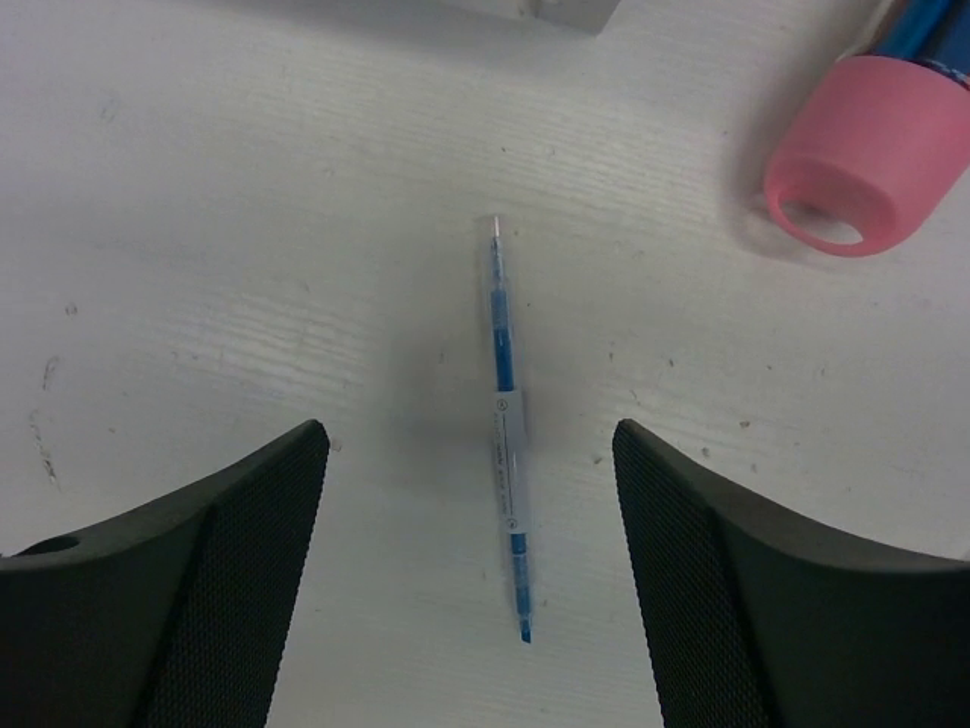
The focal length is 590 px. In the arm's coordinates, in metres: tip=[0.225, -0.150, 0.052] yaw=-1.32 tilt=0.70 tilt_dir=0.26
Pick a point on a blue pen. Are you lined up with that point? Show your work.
Blue pen: at (503, 457)
Where the gripper would land if lowered straight down: (468, 421)
Gap right in the picture ≈ 0.012 m
Gap up in the picture ≈ -0.012 m
Picture right, in the arm's axes = (cos(yaw), sin(yaw)) = (cos(-1.32), sin(-1.32)) = (0.248, -0.969)
Picture up, in the arm's axes = (-sin(yaw), cos(yaw)) = (0.969, 0.248)
Move = gap right × picture right + gap up × picture up = 0.012 × (0.248, -0.969) + (-0.012) × (0.969, 0.248) = (-0.009, -0.015) m
New position = tip + move = (0.225, -0.150) + (-0.009, -0.015) = (0.216, -0.165) m
Distance to move = √((-0.009)² + (-0.015)²) = 0.017 m
Lined up (within 0.02 m)? 0.017 < 0.02, so yes
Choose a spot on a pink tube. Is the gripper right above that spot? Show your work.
Pink tube: at (872, 152)
Where the gripper would land if lowered straight down: (468, 421)
Gap right in the picture ≈ 0.100 m
Gap up in the picture ≈ 0.078 m
Picture right, in the arm's axes = (cos(yaw), sin(yaw)) = (cos(-1.32), sin(-1.32)) = (0.248, -0.969)
Picture up, in the arm's axes = (-sin(yaw), cos(yaw)) = (0.969, 0.248)
Move = gap right × picture right + gap up × picture up = 0.100 × (0.248, -0.969) + 0.078 × (0.969, 0.248) = (0.100, -0.078) m
New position = tip + move = (0.225, -0.150) + (0.100, -0.078) = (0.325, -0.228) m
Distance to move = √(0.100² + (-0.078)²) = 0.127 m
Lined up (within 0.02 m)? 0.127 ≥ 0.02, so no
